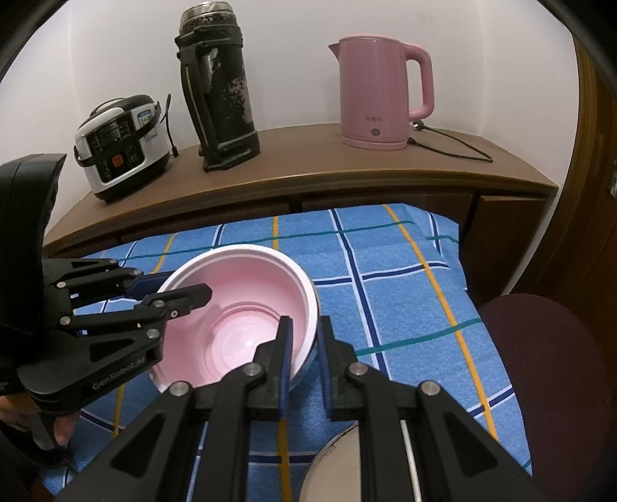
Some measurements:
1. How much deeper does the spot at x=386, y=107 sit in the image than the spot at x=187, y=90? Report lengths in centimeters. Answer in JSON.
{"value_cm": 7.5}
